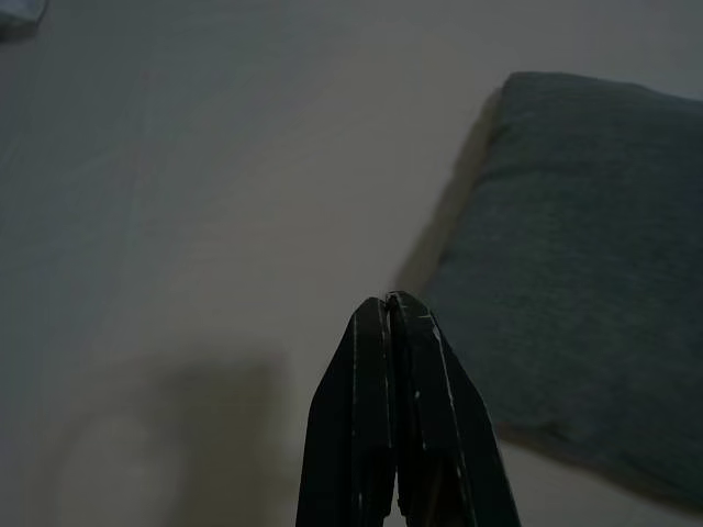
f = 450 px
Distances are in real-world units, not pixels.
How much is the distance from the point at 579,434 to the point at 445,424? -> 15.9 cm
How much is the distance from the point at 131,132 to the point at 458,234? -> 27.6 cm
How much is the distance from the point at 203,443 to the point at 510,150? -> 23.6 cm
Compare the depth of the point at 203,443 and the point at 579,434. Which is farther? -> the point at 203,443
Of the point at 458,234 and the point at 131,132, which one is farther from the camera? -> the point at 131,132
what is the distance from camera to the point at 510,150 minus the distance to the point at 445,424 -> 20.1 cm
